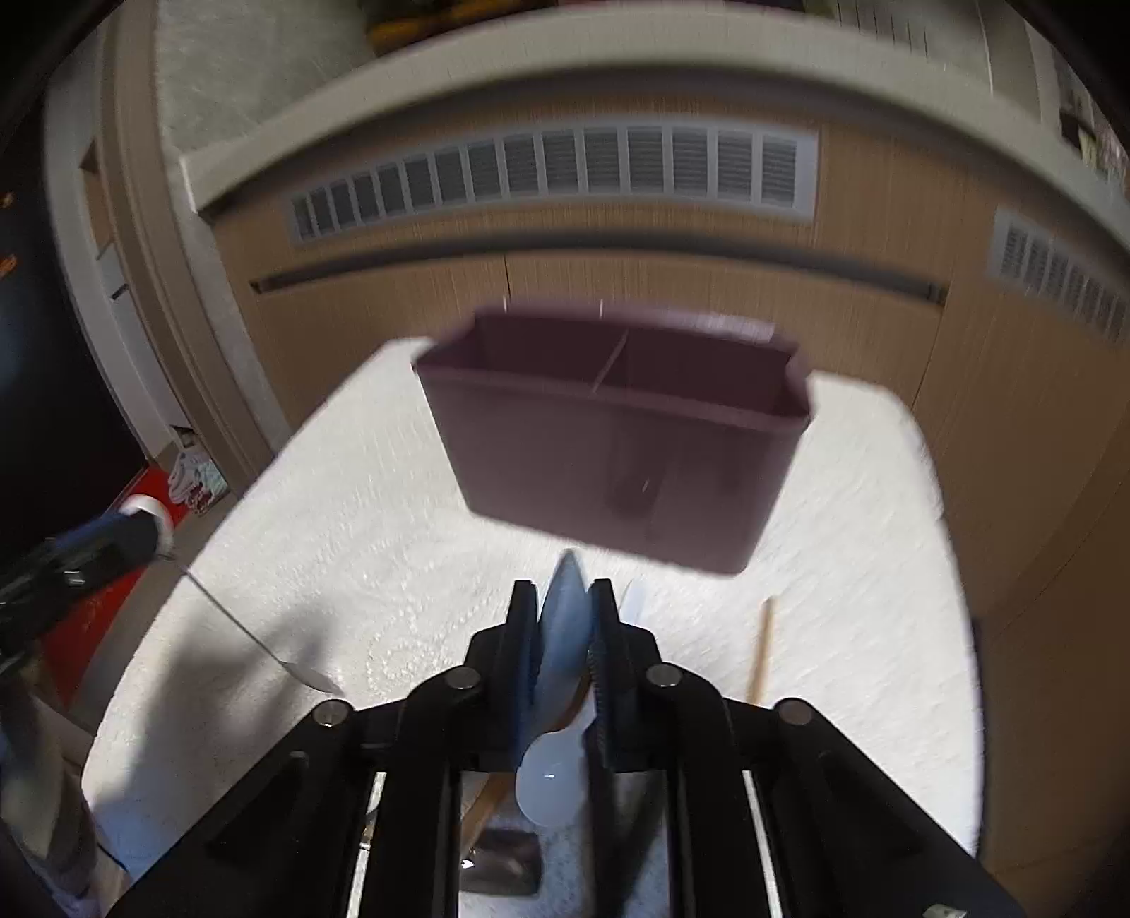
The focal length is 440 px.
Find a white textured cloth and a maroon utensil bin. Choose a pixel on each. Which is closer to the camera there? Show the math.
White textured cloth: at (354, 559), depth ≈ 25.5 cm
Maroon utensil bin: at (645, 431), depth ≈ 17.9 cm
Comparison: 17.9 < 25.5
Answer: maroon utensil bin
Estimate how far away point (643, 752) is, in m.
0.064
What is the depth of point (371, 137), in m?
0.319
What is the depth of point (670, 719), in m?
0.068
